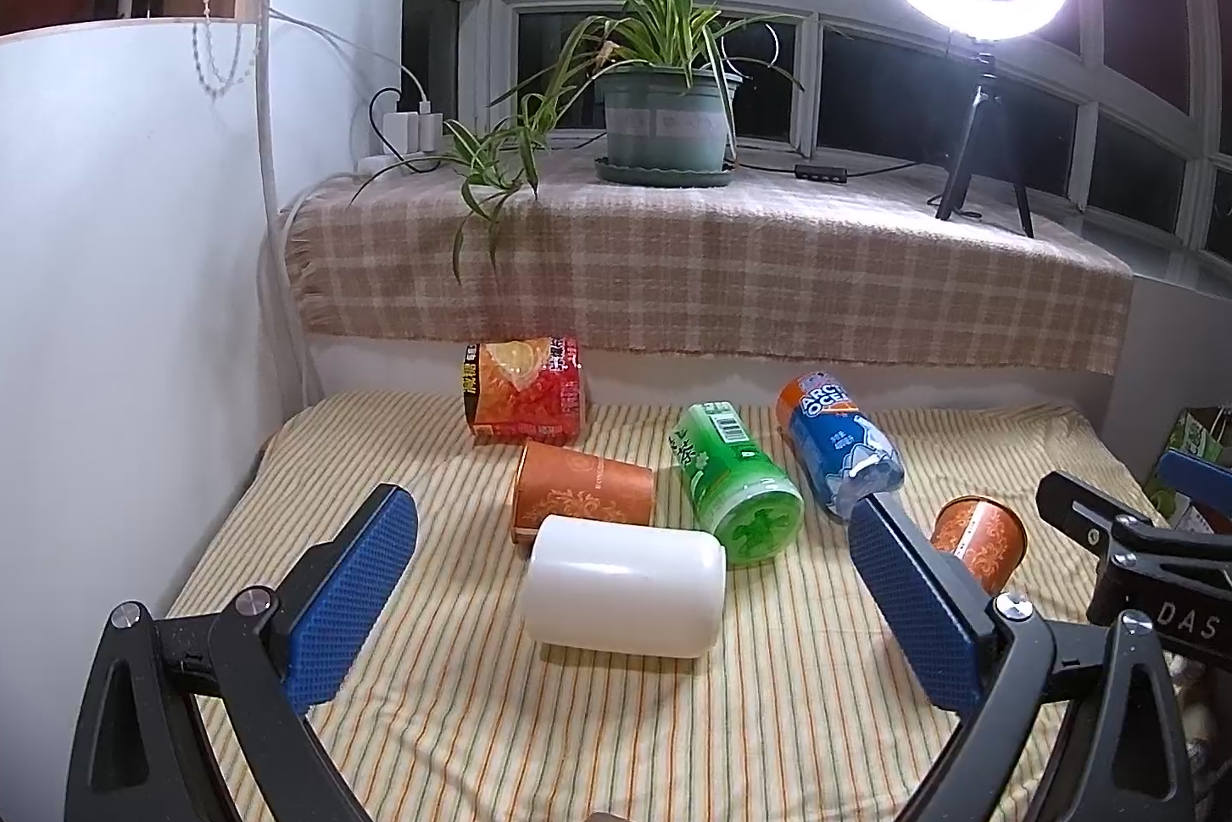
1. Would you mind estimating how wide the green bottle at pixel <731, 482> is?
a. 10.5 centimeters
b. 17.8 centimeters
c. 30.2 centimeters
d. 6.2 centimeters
d
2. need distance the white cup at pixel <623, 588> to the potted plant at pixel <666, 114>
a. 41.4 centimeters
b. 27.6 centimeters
a
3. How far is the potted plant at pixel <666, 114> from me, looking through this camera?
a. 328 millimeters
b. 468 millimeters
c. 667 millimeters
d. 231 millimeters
b
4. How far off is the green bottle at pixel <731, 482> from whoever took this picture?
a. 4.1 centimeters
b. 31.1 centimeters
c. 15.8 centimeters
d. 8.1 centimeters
b
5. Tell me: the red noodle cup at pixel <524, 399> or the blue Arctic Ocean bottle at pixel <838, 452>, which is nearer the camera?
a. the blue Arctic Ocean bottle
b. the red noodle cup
a
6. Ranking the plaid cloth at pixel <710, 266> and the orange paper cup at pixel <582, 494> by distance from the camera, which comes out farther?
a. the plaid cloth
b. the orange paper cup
a
